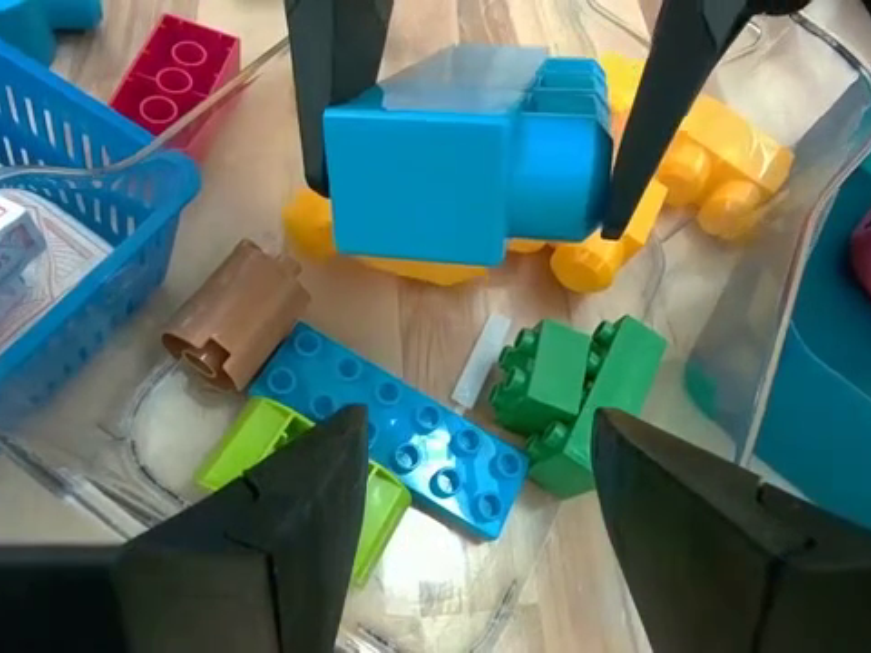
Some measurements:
(1) If the green brick located at (630, 345) tows the brown peg behind it, which way is the pair heading in the image, right or left?
Solution: right
(2) To shift the view from the brown peg toward the green brick located at (630, 345), should the camera pan left or right?
Solution: right
